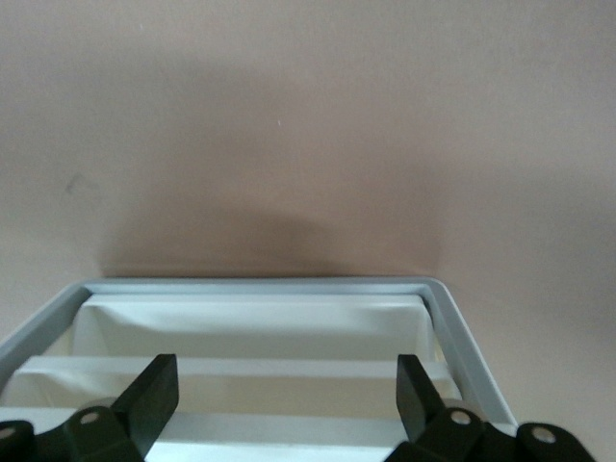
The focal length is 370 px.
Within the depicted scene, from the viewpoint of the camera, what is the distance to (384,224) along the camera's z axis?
10.32 inches

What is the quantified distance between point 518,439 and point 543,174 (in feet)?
0.636

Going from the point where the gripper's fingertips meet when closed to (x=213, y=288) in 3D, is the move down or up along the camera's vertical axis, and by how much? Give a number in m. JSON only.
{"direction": "up", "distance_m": 0.023}

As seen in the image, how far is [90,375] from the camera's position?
0.213 m

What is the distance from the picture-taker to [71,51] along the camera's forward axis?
226 millimetres

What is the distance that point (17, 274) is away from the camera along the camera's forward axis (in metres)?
0.305

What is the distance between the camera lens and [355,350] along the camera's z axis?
28.4 centimetres

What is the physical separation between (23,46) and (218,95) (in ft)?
0.398

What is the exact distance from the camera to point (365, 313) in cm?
26.7

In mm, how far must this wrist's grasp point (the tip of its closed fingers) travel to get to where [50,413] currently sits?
123

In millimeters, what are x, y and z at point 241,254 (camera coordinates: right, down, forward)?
(-53, 15, 281)

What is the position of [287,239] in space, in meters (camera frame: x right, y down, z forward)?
(-0.017, 0.003, 0.273)

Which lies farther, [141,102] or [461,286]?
[461,286]

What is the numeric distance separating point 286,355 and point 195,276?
3.70 inches

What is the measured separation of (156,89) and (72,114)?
0.062m

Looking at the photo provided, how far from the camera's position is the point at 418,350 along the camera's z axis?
10.65 inches

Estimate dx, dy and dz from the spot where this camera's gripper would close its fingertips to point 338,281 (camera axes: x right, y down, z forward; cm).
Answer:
(3.0, -2.8, 11.1)

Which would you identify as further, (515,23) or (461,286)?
(461,286)

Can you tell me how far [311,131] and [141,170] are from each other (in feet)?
0.396

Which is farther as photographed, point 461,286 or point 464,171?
point 461,286

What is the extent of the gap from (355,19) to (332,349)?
0.223m

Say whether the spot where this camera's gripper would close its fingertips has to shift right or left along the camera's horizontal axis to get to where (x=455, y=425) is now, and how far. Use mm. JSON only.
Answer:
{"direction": "right", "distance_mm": 50}

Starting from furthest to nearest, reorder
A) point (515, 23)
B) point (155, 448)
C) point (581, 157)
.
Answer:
point (581, 157) → point (515, 23) → point (155, 448)

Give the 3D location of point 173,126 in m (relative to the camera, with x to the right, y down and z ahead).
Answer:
(-0.089, -0.071, 0.242)

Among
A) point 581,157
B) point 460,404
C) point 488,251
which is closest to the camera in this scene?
point 460,404

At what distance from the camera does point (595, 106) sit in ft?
0.716

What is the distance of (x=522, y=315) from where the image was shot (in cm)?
28.7
